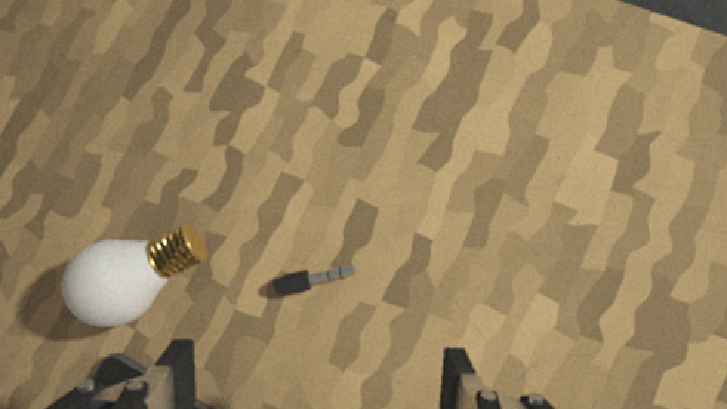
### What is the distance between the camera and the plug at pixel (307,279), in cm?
About 29.3 cm.

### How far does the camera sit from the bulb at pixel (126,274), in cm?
About 27.2 cm.

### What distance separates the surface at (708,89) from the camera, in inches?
About 11.8 in.

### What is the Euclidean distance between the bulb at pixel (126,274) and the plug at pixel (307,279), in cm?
About 10.3 cm.

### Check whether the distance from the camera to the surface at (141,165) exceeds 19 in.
No.

